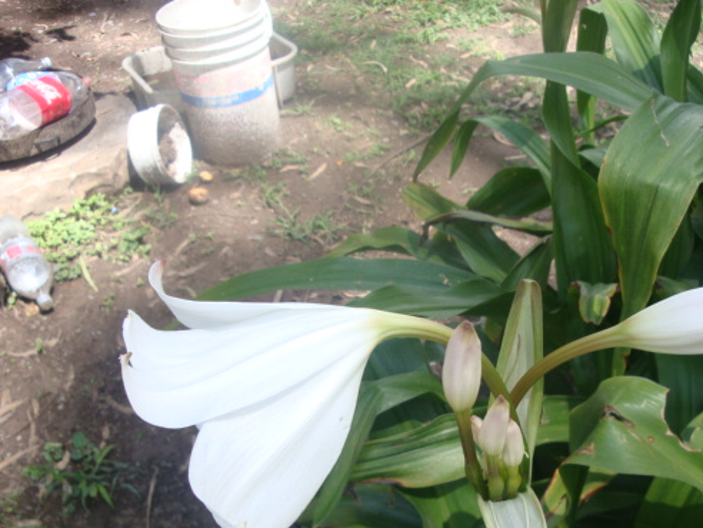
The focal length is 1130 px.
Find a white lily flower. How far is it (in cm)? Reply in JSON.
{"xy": [256, 398], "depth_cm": 45.1}
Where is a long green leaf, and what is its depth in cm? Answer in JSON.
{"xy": [339, 278], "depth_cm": 74.3}
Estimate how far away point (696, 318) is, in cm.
45.6
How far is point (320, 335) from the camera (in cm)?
45.8
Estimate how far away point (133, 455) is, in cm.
101.0
